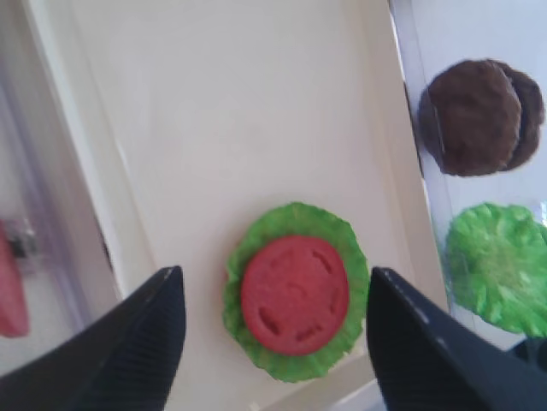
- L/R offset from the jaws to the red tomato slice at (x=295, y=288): 0.6 inches right
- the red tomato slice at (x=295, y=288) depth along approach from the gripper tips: 5.5 inches
